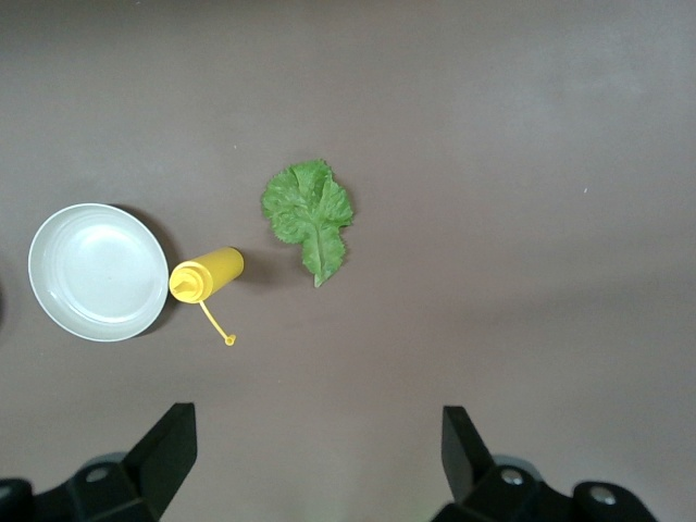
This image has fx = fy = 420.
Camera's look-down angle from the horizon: 79 degrees
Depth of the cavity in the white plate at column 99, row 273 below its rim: 1.3 centimeters
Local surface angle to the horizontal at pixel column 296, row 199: 5 degrees
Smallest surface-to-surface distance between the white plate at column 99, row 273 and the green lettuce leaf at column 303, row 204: 16.0 centimeters
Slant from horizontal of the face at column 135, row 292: 1 degree
